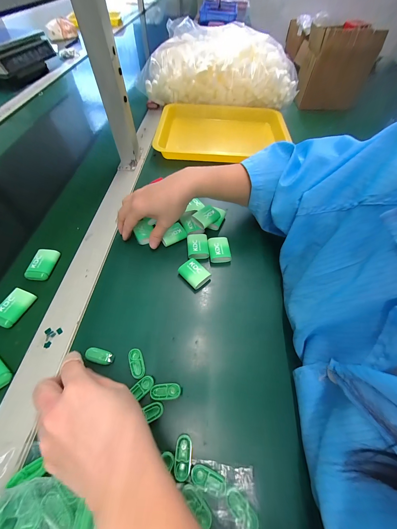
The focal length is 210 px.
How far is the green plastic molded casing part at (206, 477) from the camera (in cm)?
20.6
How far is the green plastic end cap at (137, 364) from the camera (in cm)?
25.7
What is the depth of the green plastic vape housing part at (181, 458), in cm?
21.4
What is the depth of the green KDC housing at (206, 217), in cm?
37.4
